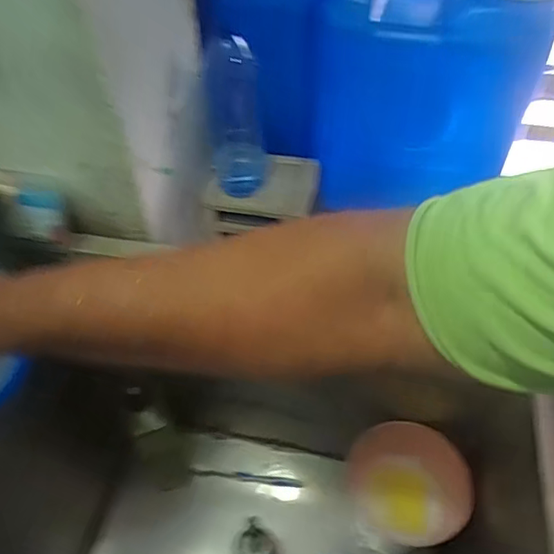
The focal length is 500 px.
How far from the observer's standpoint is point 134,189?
0.563 metres

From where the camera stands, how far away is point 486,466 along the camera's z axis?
22.72 inches

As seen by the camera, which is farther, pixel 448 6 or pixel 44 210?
pixel 448 6

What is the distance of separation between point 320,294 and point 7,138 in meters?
0.429

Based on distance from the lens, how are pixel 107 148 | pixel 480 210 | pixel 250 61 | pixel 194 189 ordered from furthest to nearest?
pixel 194 189, pixel 250 61, pixel 107 148, pixel 480 210

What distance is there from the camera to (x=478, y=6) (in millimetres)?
658

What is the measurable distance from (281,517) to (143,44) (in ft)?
2.348

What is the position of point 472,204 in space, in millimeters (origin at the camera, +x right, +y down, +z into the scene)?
(96, -36, 245)

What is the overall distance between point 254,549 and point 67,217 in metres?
0.503

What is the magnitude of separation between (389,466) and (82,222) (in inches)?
21.31

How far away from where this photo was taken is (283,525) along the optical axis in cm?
79.5

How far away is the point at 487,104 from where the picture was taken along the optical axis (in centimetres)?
78.8

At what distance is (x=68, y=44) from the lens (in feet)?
1.427

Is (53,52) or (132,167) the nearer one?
(53,52)

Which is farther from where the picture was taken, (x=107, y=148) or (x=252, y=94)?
(x=252, y=94)

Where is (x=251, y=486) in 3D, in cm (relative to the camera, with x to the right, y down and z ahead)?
(-4.2, 34.5, 81.9)

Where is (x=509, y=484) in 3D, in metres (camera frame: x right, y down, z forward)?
(0.265, 0.237, 0.568)

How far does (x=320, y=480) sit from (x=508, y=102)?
2.235ft

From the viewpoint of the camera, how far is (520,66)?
2.406ft

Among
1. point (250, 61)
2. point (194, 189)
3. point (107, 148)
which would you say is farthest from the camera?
point (194, 189)

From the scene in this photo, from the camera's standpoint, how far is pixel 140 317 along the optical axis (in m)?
0.264

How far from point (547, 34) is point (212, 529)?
0.888 metres

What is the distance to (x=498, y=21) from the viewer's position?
0.661 m
